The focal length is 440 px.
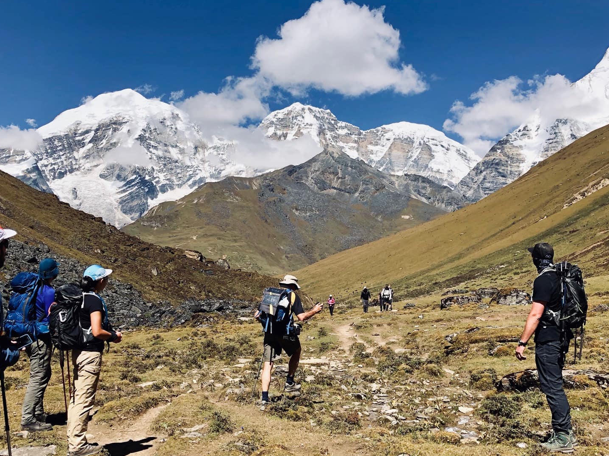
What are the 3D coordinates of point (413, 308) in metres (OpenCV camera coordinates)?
(11.59, 8.62, 47.25)

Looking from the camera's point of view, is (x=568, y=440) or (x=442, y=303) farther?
(x=442, y=303)

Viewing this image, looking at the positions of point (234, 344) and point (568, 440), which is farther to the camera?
point (234, 344)

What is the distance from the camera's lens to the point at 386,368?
62.6 ft

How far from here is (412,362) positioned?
19.6 meters

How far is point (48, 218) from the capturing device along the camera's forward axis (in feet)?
244

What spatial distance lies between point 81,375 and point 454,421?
9.24 metres

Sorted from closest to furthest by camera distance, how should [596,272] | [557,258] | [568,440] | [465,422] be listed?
[568,440], [465,422], [596,272], [557,258]

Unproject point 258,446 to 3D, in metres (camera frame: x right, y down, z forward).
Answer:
(-1.04, 4.86, 9.80)

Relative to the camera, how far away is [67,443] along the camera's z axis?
10.3 meters

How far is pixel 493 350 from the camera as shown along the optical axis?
1985 cm

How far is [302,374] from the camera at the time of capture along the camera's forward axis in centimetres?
1779

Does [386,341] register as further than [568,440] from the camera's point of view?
Yes

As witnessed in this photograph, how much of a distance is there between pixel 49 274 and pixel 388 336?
22.3 m

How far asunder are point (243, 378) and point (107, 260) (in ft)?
172

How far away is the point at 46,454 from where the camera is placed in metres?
9.29

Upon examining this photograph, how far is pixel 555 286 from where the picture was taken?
30.9ft

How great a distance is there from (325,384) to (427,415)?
181 inches

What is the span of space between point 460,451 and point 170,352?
18.5 m

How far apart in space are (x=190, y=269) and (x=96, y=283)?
223 feet

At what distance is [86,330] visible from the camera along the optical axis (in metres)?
9.32

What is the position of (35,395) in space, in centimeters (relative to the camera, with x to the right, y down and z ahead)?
(-700, 437, 1127)

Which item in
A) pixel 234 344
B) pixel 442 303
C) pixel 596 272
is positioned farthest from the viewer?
pixel 596 272
